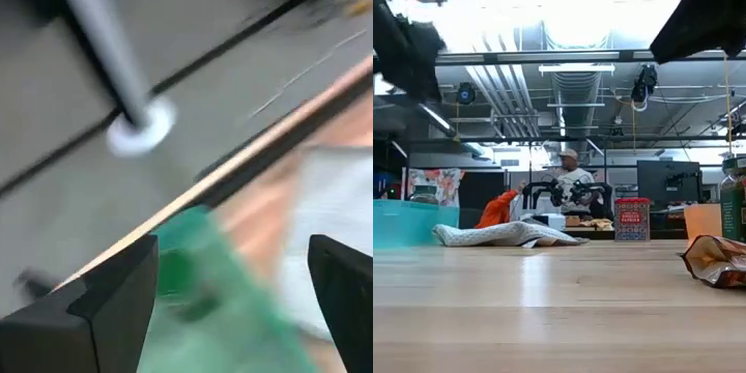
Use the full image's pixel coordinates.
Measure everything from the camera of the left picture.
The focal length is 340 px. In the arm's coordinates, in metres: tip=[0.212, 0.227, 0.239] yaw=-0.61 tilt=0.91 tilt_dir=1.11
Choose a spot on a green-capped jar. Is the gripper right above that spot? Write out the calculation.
Green-capped jar: at (177, 277)
Where the gripper would land: (264, 343)
Gap right in the picture ≈ -0.060 m
Gap up in the picture ≈ 0.037 m
Picture right, in the arm's axes = (cos(yaw), sin(yaw)) = (cos(-0.61), sin(-0.61)) = (0.820, -0.573)
Picture up, in the arm's axes = (-sin(yaw), cos(yaw)) = (0.573, 0.820)
Move = gap right × picture right + gap up × picture up = -0.060 × (0.820, -0.573) + 0.037 × (0.573, 0.820) = (-0.028, 0.065) m
New position = tip + move = (0.212, 0.227) + (-0.028, 0.065) = (0.184, 0.292) m
Distance to move = √((-0.028)² + 0.065²) = 0.071 m
Lined up (within 0.02 m)? 0.071 ≥ 0.02, so no
